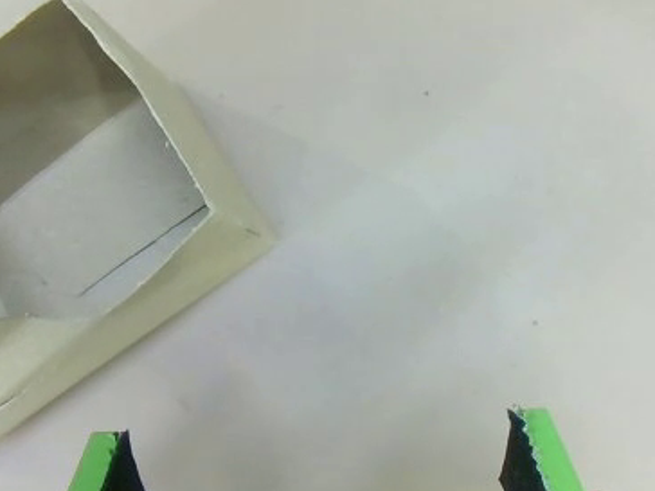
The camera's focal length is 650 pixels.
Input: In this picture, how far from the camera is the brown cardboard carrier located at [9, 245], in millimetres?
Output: 259 millimetres
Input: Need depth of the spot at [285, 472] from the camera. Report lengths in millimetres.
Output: 237 millimetres
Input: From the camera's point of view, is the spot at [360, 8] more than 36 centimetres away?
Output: no
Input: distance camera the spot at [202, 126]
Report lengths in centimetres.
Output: 25.2 centimetres
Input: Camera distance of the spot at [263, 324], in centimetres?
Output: 24.4 centimetres
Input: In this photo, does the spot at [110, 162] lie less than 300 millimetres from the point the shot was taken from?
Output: yes
